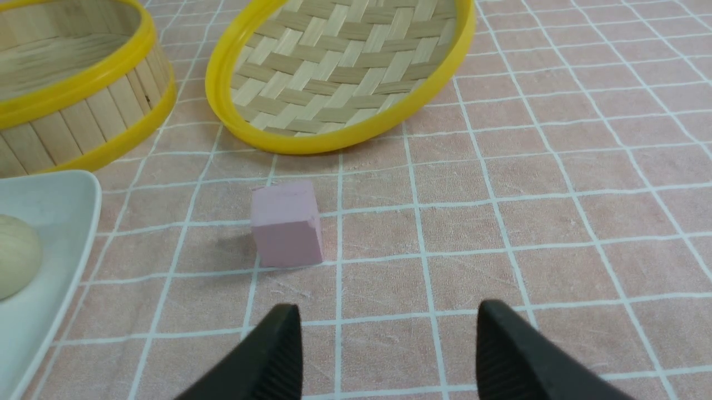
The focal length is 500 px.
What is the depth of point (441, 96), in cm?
41.5
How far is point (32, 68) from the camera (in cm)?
45.3
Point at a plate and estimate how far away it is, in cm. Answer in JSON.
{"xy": [53, 200], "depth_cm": 33.1}
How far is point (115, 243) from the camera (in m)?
0.32
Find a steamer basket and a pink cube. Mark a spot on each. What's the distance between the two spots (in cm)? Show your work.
Steamer basket: pixel (327, 67), depth ≈ 42.7 cm
Pink cube: pixel (285, 224), depth ≈ 26.9 cm
Gap across the image ≈ 12.8 cm
Depth gap = 42.7 - 26.9 = 15.8 cm
Distance = √(gap across the image² + depth gap²) = √(12.8² + 15.8²) = 20.3 cm
